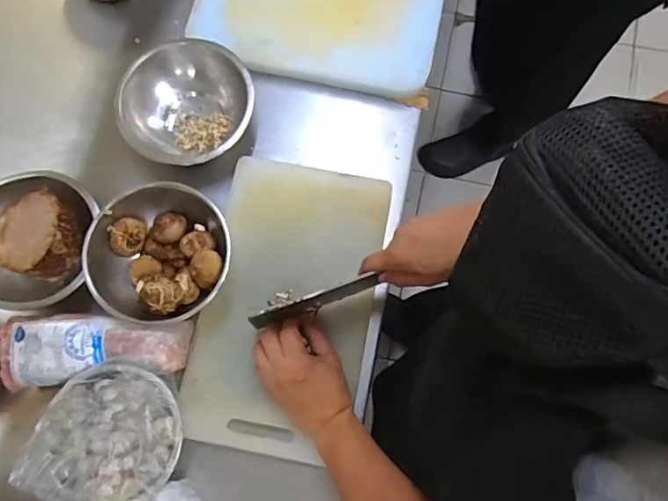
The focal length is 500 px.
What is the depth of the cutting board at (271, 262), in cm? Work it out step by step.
Endpoints: (316, 168), (258, 454)
Physical span ≈ 36.4 cm
Span in the image = sqrt((316 - 258)^2 + (454 - 168)^2) = 292 px
Depth = focal length * physical span / span in the image = 500 * 36.4 / 292 = 62.3 cm
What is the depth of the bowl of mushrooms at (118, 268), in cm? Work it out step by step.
Endpoints: (83, 252), (231, 252)
Physical span ≈ 18.3 cm
Span in the image = 231 - 83 = 148 px
Depth = focal length * physical span / span in the image = 500 * 18.3 / 148 = 61.8 cm
